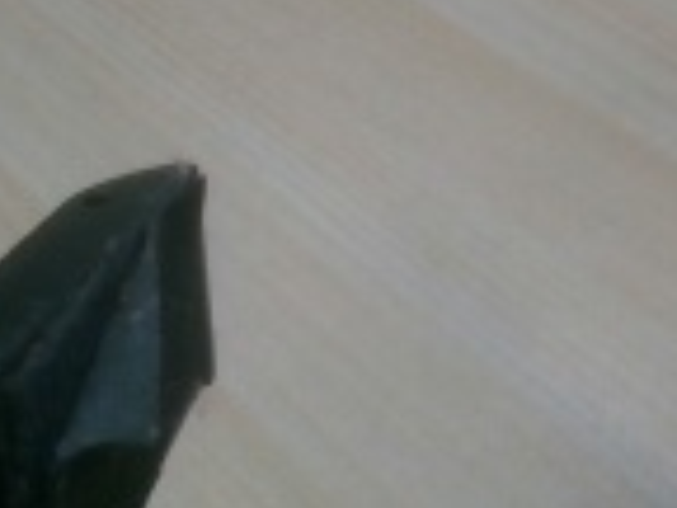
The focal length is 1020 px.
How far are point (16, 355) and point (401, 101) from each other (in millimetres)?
137

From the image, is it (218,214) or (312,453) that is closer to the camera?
(312,453)

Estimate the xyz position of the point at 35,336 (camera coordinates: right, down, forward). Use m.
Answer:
(-0.020, 0.005, 0.073)

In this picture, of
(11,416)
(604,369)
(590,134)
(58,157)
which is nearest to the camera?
(11,416)

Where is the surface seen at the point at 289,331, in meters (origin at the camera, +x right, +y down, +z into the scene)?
(-0.008, 0.013, 0.179)

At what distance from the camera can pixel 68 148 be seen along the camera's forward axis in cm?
21.0

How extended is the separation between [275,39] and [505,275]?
0.245ft

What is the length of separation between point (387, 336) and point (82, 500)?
0.100m

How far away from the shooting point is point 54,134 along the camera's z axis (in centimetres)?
21.3

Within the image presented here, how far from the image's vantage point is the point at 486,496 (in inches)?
6.18

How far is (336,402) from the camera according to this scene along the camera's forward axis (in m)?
0.170

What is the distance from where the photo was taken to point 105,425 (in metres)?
0.081

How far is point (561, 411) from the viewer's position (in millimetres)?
161

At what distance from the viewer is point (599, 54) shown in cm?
19.5

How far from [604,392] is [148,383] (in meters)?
0.093

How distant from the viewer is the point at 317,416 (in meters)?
0.170

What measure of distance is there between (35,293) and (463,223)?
11.3cm

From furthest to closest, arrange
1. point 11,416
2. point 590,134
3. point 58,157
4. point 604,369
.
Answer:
point 58,157, point 590,134, point 604,369, point 11,416

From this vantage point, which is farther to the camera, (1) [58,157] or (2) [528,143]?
(1) [58,157]

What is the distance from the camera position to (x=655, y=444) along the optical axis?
15.5 centimetres

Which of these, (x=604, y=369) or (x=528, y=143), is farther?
(x=528, y=143)

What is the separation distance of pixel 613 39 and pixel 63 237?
0.140m

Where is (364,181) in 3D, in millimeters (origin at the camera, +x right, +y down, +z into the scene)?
(5, -14, 191)
